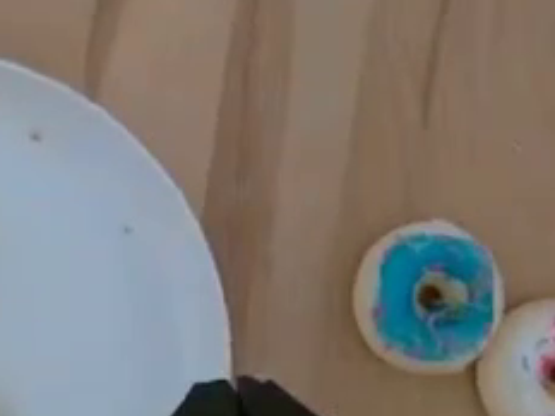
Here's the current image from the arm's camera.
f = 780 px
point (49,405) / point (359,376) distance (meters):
0.106
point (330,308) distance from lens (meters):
0.271
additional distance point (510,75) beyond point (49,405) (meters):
0.064
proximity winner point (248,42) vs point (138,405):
point (138,405)
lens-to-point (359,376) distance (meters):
0.271
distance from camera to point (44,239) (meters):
0.242
